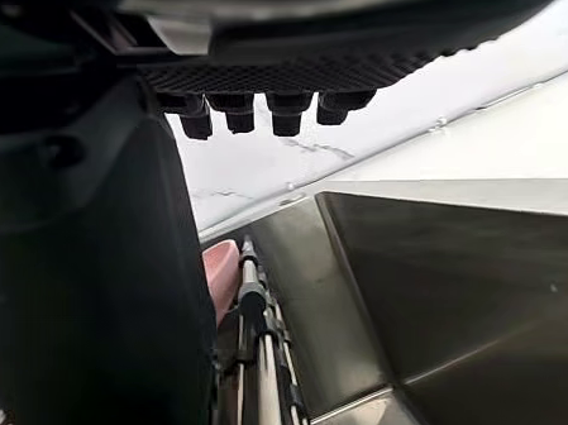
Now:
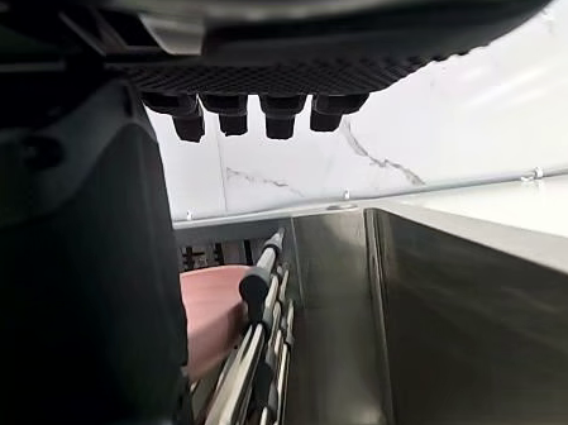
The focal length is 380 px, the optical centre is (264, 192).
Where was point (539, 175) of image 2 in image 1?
[443, 122]
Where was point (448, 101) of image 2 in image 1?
hidden
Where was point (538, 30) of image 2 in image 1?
hidden
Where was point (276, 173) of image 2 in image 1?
[221, 184]
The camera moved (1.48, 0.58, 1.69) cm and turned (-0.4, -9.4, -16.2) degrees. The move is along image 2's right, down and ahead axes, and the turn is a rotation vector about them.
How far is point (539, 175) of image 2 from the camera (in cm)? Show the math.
In image 1: (443, 122)
Lens distortion: small
Without the rotation = (443, 122) rotated by (0.4, 9.4, 16.2) degrees = (541, 180)
Shift in y = 180 - 175 = 5 px, too small to triangulate
Depth: about 43.9 cm
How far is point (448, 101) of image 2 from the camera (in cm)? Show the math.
In image 1: hidden, so can't triangulate
Depth: about 45.0 cm
